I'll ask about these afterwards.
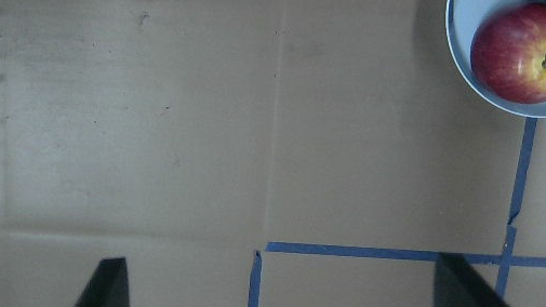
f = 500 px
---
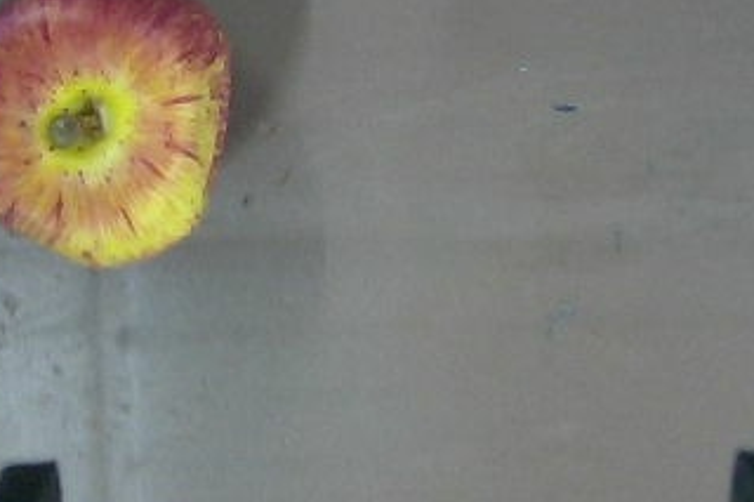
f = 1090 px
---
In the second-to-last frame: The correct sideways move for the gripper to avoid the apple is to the left.
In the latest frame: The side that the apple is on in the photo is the left.
